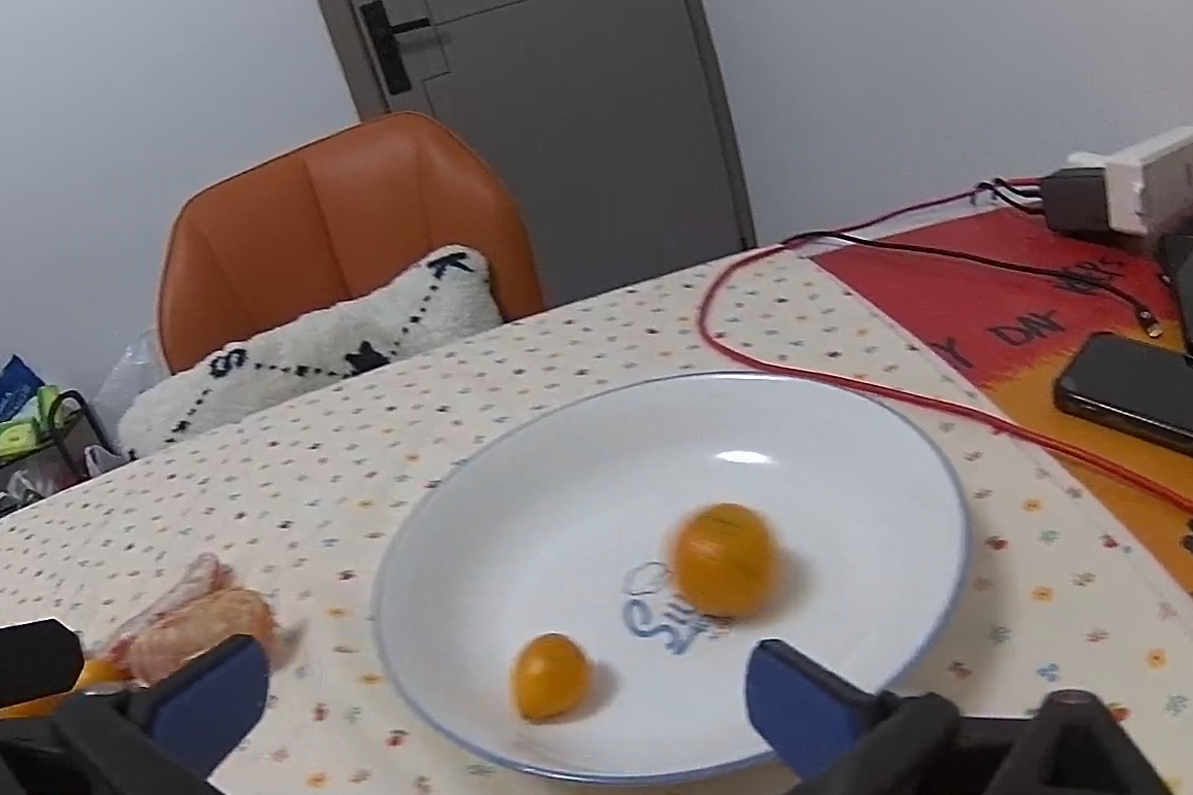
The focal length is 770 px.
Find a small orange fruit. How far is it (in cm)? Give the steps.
Pixel: (725, 559)
Endpoints: (715, 505), (733, 618)
Span in the image = sqrt((733 - 715)^2 + (618 - 505)^2) = 114 px
Physical span: about 3.9 cm
Distance from the camera = focal length * physical span / span in the image = 770 * 3.9 / 114 = 26.3 cm
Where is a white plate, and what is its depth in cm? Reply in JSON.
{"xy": [547, 530], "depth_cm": 32.1}
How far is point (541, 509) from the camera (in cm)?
32.5
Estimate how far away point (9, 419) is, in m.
1.80
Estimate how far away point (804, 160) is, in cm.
146.1
